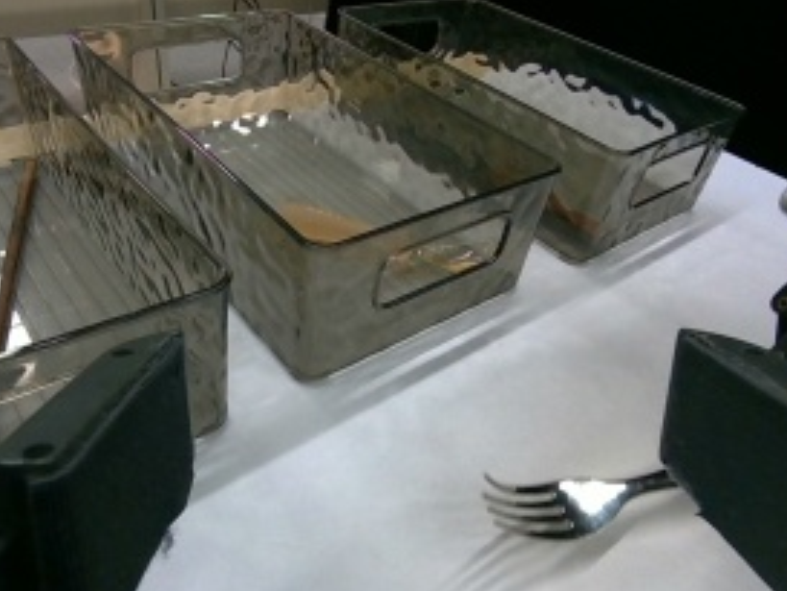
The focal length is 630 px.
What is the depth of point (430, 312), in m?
0.31
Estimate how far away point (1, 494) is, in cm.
6.1
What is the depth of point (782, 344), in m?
0.25
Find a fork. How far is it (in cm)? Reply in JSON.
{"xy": [566, 508], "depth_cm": 24.2}
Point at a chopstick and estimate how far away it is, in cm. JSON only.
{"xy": [1, 321], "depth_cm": 28.2}
